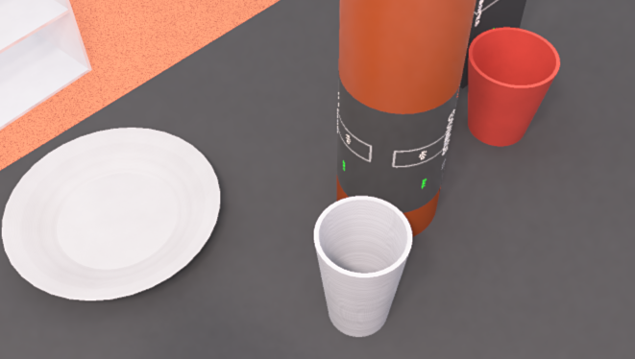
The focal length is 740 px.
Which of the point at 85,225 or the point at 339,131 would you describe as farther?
the point at 85,225

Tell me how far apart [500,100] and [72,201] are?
38.1cm

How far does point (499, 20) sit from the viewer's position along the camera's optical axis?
2.305 feet

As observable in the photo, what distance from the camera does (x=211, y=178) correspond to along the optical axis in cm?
63.9

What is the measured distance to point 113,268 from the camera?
1.980 ft

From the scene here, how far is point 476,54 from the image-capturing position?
0.662m

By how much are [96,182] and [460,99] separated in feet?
1.162

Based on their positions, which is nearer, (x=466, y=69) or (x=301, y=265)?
(x=301, y=265)

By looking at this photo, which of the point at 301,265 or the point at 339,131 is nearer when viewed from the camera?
the point at 339,131

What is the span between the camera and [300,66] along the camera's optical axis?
758 mm

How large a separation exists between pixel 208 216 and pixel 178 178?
6.0 centimetres

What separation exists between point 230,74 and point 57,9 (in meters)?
1.229

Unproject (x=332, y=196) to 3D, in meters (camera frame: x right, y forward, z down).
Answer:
(0.014, 0.652, 0.015)

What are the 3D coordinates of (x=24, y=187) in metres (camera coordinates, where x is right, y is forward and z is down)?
(-0.251, 0.636, 0.007)

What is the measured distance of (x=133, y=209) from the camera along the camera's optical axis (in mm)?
640

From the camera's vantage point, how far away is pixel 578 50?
0.770 metres

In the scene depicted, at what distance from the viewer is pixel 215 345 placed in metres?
0.564
